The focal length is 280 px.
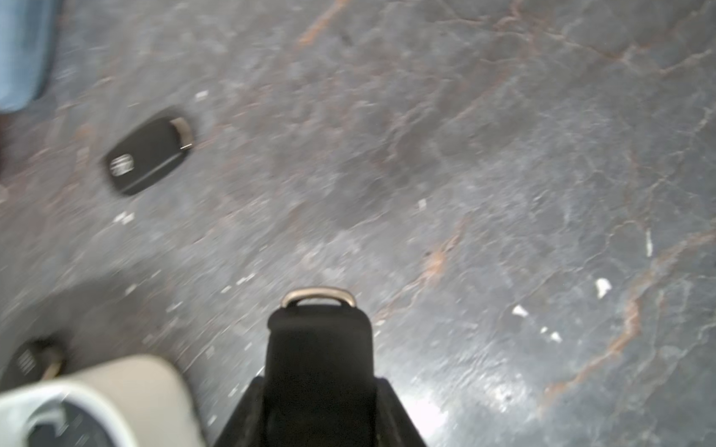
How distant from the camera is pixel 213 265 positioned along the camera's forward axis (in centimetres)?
20.1

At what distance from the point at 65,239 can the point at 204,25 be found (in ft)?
0.643

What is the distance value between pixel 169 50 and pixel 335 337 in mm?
240

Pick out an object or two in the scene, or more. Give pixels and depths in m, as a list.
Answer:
- car key (319, 347): 0.078 m

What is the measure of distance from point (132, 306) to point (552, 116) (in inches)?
12.57

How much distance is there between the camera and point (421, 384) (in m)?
0.194

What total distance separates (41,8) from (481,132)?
1.099 feet

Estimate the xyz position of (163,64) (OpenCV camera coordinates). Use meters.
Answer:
(-0.150, -0.114, 0.203)

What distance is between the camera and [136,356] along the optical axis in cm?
20.3

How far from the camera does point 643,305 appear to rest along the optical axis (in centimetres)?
18.8

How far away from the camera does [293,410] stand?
0.246 feet

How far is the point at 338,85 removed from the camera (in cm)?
19.7

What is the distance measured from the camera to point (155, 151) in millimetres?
187

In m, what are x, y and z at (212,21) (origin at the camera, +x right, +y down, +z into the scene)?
(-0.108, -0.140, 0.201)

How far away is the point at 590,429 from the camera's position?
0.619ft
